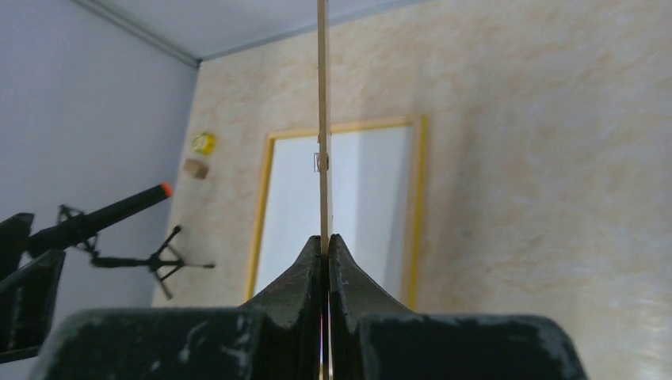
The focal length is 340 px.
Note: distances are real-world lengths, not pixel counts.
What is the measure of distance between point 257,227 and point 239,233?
0.202 ft

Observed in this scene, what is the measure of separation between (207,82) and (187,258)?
0.456 meters

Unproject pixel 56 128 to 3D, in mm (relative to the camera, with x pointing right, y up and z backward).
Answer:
(-598, 136, -723)

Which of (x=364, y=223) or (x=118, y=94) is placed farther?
(x=118, y=94)

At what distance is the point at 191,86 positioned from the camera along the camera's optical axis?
0.977 metres

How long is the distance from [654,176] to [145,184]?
0.990 m

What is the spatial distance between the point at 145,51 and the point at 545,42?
0.890m

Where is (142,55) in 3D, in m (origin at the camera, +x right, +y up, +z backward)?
(-0.494, 0.350, -0.863)

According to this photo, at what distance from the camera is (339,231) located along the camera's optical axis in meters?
0.591

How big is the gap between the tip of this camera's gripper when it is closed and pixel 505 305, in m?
0.387

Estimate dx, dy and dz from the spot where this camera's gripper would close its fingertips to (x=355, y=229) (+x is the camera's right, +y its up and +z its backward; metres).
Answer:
(0.036, -0.043, -0.426)

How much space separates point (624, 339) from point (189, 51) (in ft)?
3.492

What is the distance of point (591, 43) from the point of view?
0.444m

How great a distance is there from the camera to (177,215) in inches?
33.71

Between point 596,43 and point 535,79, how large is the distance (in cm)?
7.9

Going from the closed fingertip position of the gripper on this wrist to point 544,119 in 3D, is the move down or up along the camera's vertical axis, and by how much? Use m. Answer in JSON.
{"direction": "up", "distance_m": 0.119}

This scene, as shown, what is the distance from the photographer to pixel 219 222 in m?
0.767

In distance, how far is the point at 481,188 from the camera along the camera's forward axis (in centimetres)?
48.3

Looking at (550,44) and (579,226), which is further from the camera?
(550,44)

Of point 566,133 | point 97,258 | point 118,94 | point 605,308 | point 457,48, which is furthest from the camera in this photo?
point 118,94

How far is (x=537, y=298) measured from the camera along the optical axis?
422mm

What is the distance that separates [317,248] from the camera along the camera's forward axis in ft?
0.396

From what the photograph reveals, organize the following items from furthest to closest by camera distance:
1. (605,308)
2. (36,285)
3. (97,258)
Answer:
(97,258) → (605,308) → (36,285)

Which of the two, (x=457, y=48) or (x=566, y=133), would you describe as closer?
(x=566, y=133)

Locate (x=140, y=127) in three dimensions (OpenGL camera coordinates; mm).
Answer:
(-499, 165, -867)

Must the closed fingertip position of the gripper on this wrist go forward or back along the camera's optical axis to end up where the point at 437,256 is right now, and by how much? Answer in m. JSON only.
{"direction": "forward", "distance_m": 0.349}

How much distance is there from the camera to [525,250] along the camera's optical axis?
1.442 ft
